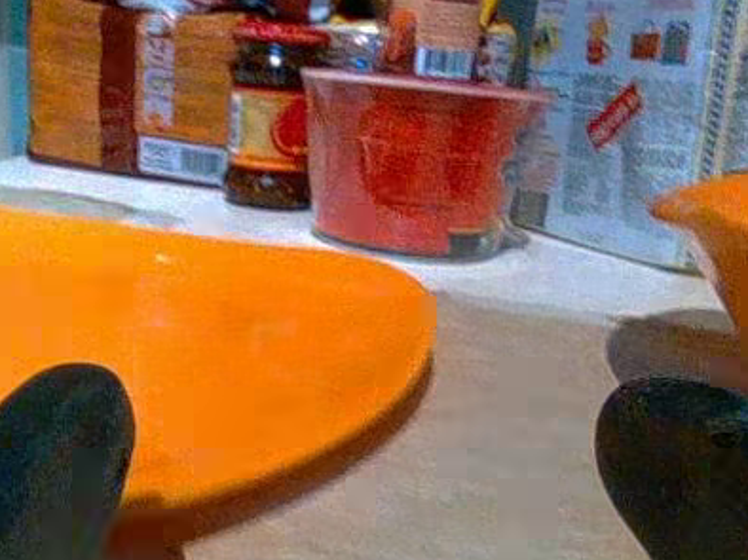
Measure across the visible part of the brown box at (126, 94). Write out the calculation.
Actual size ≈ 10.6 cm
Edge pixels: (116, 172), (137, 10)
Size in the image = sqrt((137 - 116)^2 + (172 - 10)^2) = 163 px
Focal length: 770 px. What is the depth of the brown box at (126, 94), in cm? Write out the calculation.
Distance from the camera = focal length * actual size / size in the image = 770 * 10.6 / 163 = 50.1 cm
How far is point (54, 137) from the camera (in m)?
0.538
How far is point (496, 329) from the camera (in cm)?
27.8
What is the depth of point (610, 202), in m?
0.424
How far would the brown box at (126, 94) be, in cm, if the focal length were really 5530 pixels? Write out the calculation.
Distance from the camera = focal length * actual size / size in the image = 5530 * 10.6 / 163 = 359.6 cm
